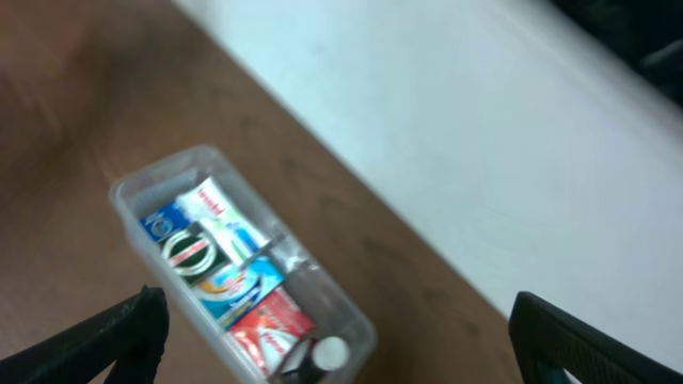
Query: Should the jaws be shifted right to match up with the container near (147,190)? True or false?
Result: False
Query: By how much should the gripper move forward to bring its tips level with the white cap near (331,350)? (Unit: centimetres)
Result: 18.1
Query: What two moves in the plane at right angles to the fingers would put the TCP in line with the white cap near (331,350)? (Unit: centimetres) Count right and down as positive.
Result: [-0.8, 22.4]
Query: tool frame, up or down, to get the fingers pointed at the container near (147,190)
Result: down
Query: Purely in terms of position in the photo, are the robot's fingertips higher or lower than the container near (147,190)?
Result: Lower
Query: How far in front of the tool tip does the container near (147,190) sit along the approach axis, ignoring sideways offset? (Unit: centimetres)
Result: 29.3
